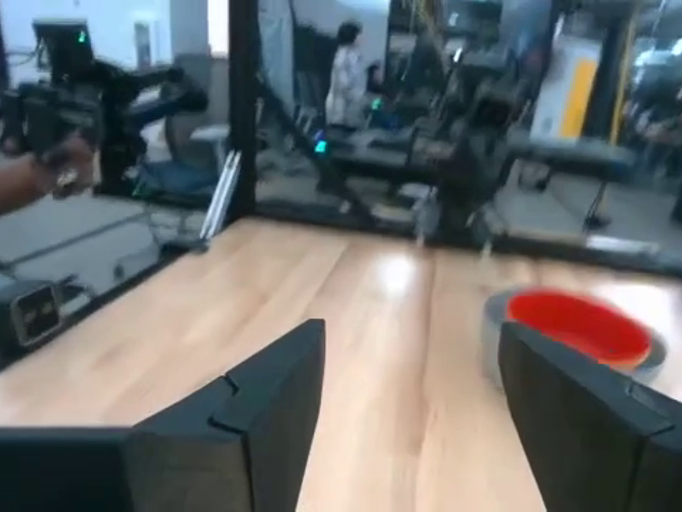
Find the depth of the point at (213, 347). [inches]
17.3 in.
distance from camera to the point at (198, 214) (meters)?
0.822 m.
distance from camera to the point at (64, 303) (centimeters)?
45.8 cm.
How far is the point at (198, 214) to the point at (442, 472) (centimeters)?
63.7 cm.
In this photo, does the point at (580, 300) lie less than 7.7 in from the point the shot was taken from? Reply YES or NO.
NO.
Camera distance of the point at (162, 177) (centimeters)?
89.0 cm.
